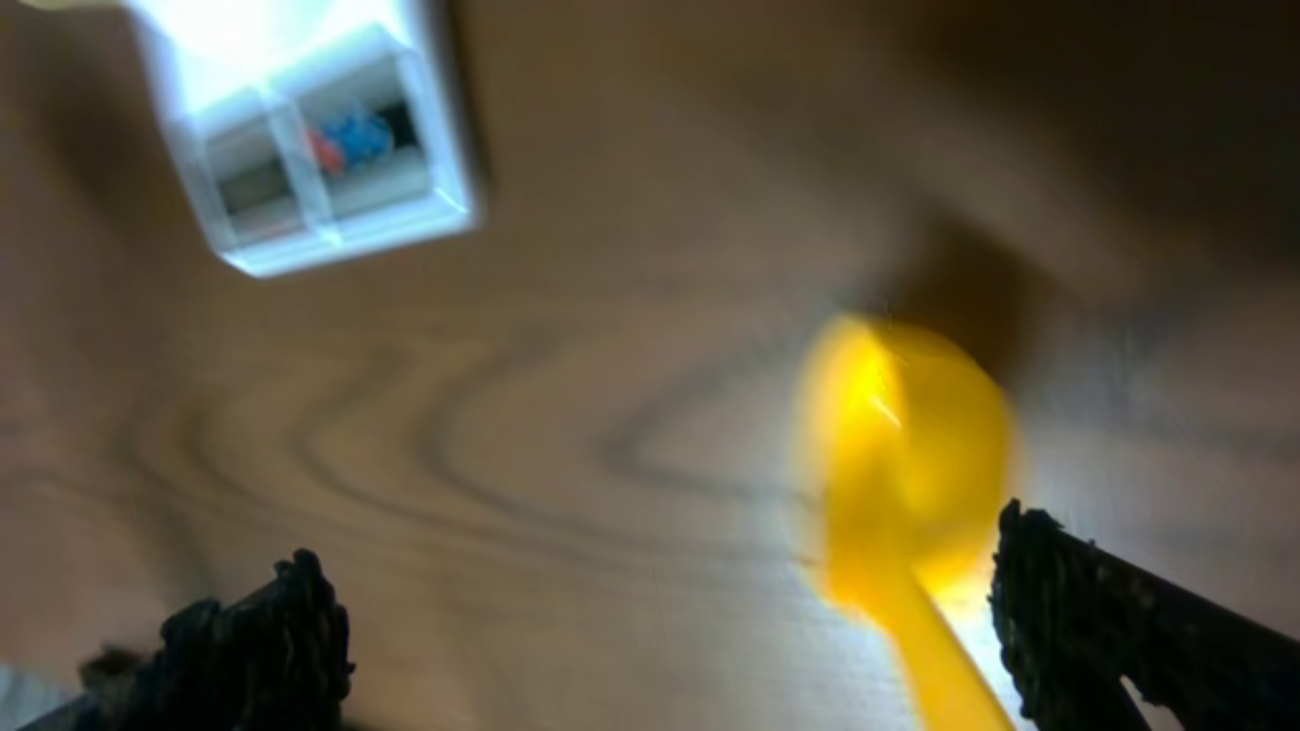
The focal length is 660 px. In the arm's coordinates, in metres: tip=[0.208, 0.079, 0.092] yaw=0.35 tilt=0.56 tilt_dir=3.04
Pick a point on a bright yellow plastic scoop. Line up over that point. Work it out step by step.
Bright yellow plastic scoop: at (904, 417)
Spot straight below the gripper: (834, 420)
Gap right in the picture ~ 0.020 m
Gap up in the picture ~ 0.005 m
Picture right, in the arm's axes = (cos(yaw), sin(yaw)) = (cos(0.35), sin(0.35)) = (0.939, 0.343)
Picture up, in the arm's axes = (-sin(yaw), cos(yaw)) = (-0.343, 0.939)
Move = gap right * picture right + gap up * picture up = 0.020 * (0.939, 0.343) + 0.005 * (-0.343, 0.939) = (0.017, 0.012) m
Goal = tip + move = (0.208, 0.079) + (0.017, 0.012) = (0.225, 0.091) m
Distance to move = sqrt(0.017**2 + 0.012**2) = 0.021 m
Already lined up (within 0.02 m)? 0.021 >= 0.02, so no
